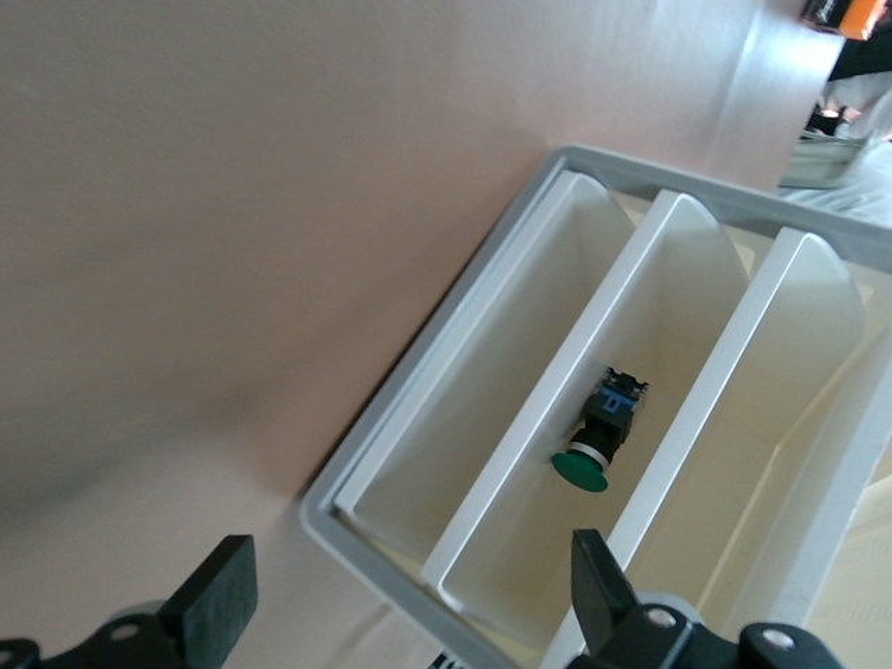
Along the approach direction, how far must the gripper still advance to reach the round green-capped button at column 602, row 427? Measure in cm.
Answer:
19.3 centimeters.
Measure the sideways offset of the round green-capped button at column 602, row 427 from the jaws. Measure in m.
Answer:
0.111 meters right.
